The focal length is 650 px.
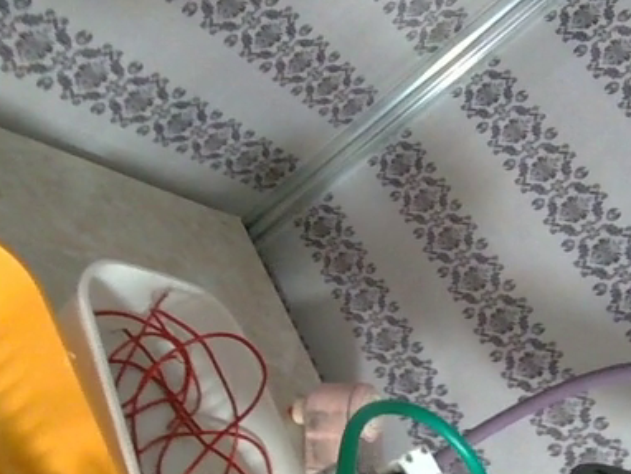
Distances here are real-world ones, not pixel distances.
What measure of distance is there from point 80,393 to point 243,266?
43.0 centimetres

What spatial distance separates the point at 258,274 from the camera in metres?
0.80

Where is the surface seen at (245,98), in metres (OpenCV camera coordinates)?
(-0.076, -0.150, 0.732)

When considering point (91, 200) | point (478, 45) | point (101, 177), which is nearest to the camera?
point (91, 200)

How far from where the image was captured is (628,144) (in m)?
0.70

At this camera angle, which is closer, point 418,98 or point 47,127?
point 47,127

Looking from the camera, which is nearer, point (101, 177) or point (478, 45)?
point (101, 177)

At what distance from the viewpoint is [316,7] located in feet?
2.21

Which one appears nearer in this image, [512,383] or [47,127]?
[47,127]

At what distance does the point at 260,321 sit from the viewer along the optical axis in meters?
0.73

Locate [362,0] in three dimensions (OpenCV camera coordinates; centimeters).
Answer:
(4.9, -24.2, 69.4)

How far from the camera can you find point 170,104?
27.20 inches

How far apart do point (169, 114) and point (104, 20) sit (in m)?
0.14

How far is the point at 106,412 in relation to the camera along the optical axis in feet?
1.21

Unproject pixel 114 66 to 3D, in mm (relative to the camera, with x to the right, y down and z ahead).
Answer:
(-185, -156, 622)

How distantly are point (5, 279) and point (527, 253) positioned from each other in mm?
548

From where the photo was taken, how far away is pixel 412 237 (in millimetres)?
812

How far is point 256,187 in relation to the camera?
87.1cm

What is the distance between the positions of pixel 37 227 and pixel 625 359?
22.65 inches

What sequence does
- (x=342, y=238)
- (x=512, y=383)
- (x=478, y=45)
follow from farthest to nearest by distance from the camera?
1. (x=342, y=238)
2. (x=478, y=45)
3. (x=512, y=383)

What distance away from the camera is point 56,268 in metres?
0.52

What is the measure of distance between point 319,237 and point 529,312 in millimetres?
297

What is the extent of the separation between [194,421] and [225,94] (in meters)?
0.36
